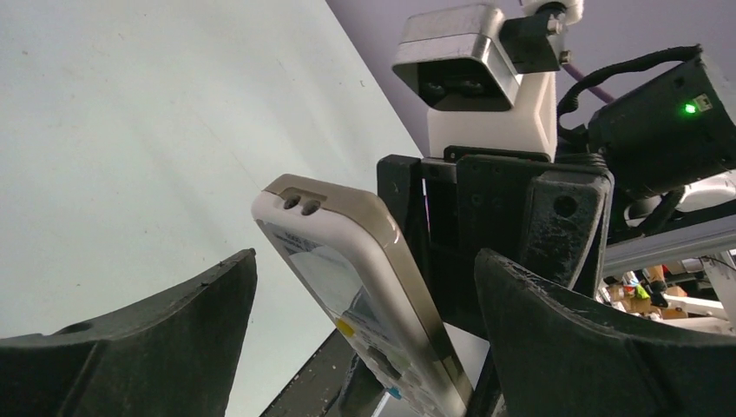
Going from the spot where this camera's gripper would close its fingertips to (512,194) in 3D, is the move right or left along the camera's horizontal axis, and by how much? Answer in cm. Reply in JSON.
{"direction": "right", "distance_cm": 5.9}

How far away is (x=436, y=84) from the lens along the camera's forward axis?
155mm

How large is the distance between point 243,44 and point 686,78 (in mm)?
588

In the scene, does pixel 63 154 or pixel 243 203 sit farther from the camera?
pixel 243 203

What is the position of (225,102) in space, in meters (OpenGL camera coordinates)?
(-0.208, 0.153, -0.532)

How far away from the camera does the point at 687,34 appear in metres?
0.589

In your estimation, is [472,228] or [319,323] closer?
[472,228]

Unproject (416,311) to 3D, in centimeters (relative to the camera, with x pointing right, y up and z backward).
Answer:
(1.2, -2.7, -9.9)

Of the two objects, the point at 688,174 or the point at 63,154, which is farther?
the point at 63,154

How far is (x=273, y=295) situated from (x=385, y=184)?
1.125ft

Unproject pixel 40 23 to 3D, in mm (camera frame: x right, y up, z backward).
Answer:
(-359, 201, -403)

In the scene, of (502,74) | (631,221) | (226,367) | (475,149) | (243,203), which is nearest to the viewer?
(226,367)

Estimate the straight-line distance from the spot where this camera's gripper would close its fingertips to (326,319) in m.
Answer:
0.394

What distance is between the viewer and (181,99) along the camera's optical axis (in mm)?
486

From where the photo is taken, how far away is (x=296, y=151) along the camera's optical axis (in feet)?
1.943

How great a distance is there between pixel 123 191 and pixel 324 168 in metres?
0.294

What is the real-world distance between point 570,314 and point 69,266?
16.39 inches

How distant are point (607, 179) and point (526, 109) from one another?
0.042m

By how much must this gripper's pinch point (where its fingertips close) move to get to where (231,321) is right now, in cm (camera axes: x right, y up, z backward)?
(-4.3, -1.7, 3.0)

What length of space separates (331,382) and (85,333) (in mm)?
460

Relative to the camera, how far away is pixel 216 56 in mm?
551

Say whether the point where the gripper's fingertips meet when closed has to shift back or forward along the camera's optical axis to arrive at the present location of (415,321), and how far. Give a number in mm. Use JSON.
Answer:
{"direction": "back", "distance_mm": 49}

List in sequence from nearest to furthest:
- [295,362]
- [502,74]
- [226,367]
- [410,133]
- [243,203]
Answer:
[226,367] → [502,74] → [295,362] → [243,203] → [410,133]

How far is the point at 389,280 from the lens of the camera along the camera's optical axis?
0.090m

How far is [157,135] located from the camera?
44.5 centimetres

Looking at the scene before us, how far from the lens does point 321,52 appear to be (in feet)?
2.399

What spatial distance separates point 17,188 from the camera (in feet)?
1.108
